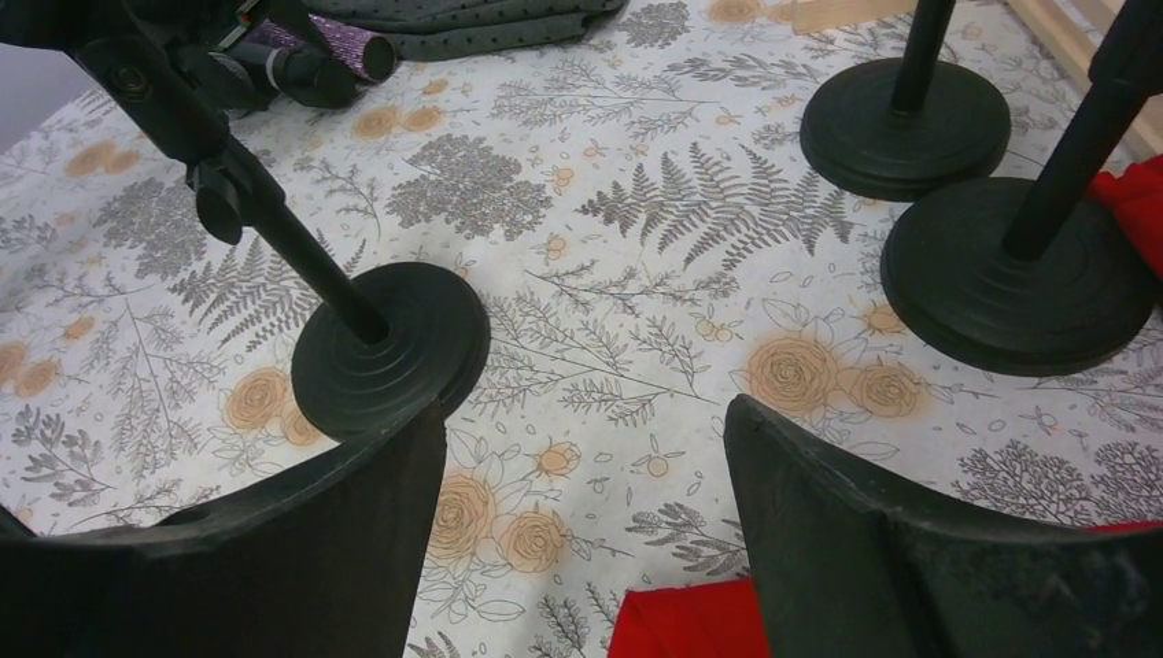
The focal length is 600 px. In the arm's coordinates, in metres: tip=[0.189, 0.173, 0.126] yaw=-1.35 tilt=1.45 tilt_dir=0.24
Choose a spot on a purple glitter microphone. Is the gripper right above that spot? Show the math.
Purple glitter microphone: pixel (365, 51)
Where the gripper would land: (648, 536)
Gap right in the image ≈ -0.195 m
Gap up in the image ≈ 0.376 m
Image right, in the arm's axes = (cos(yaw), sin(yaw)) = (cos(-1.35), sin(-1.35)) = (0.219, -0.976)
Image up, in the arm's axes = (-sin(yaw), cos(yaw)) = (0.976, 0.219)
Move = gap right × image right + gap up × image up = -0.195 × (0.219, -0.976) + 0.376 × (0.976, 0.219) = (0.324, 0.273) m
Target = tip + move = (0.189, 0.173) + (0.324, 0.273) = (0.513, 0.446) m
Distance to move = √(0.324² + 0.273²) = 0.424 m
Lined up (within 0.02 m)? 0.424 ≥ 0.02, so no
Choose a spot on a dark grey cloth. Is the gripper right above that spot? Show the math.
Dark grey cloth: pixel (438, 30)
Where the gripper would land: (648, 536)
Gap right in the image ≈ -0.146 m
Gap up in the image ≈ 0.411 m
Image right, in the arm's axes = (cos(yaw), sin(yaw)) = (cos(-1.35), sin(-1.35)) = (0.219, -0.976)
Image up, in the arm's axes = (-sin(yaw), cos(yaw)) = (0.976, 0.219)
Move = gap right × image right + gap up × image up = -0.146 × (0.219, -0.976) + 0.411 × (0.976, 0.219) = (0.369, 0.233) m
Target = tip + move = (0.189, 0.173) + (0.369, 0.233) = (0.558, 0.406) m
Distance to move = √(0.369² + 0.233²) = 0.436 m
Lined up (within 0.02 m)? 0.436 ≥ 0.02, so no
